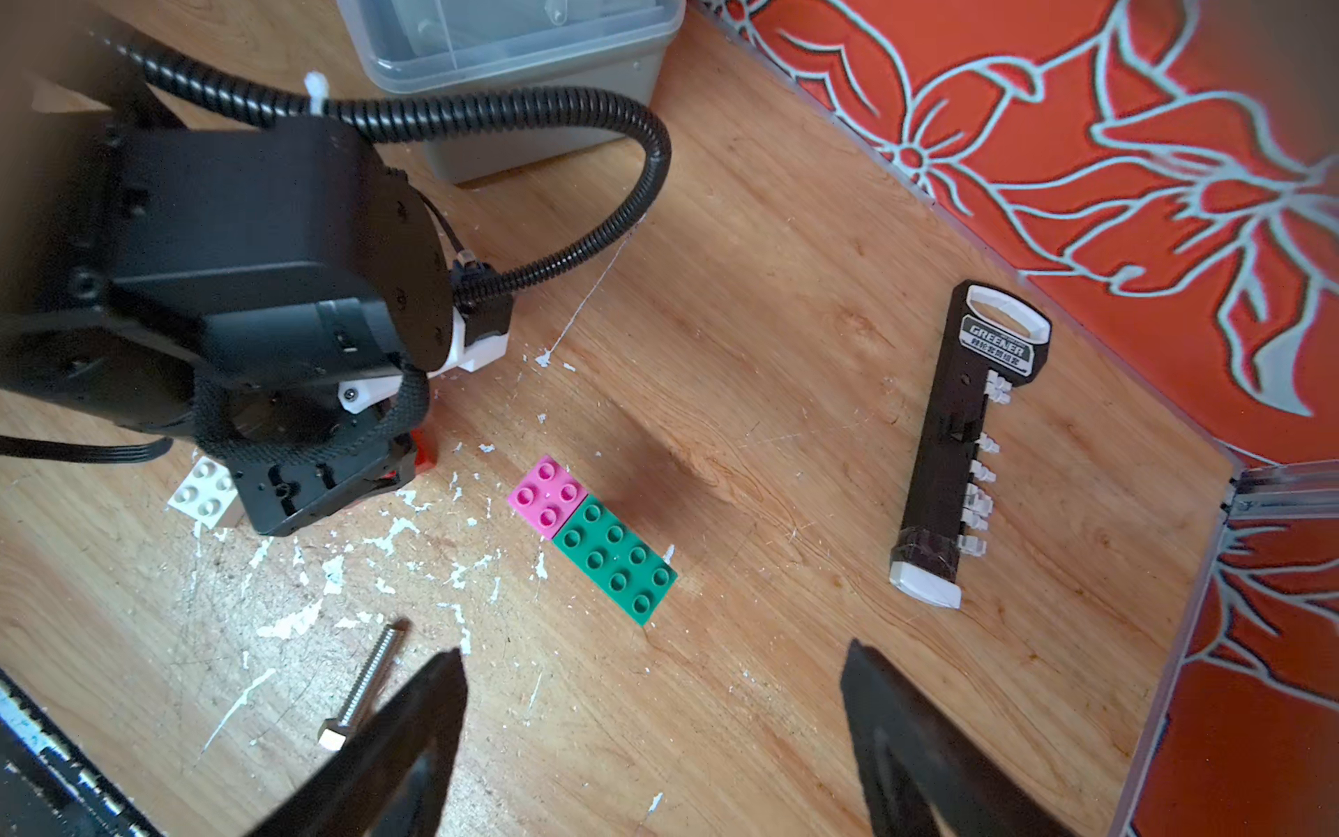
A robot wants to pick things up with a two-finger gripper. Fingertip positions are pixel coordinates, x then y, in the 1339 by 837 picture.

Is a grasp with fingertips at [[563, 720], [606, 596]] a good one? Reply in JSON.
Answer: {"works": false, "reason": "finger_hits_object"}

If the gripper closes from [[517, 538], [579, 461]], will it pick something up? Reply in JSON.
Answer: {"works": true}

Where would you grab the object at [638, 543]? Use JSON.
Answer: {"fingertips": [[561, 578], [621, 499]]}

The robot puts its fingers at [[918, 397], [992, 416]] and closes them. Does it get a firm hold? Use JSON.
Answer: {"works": true}

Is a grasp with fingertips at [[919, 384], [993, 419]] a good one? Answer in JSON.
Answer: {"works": true}

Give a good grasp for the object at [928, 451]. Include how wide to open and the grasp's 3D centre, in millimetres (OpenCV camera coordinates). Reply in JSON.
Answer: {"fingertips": [[916, 413], [1005, 455]], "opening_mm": 86, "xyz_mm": [263, 21, 403]}

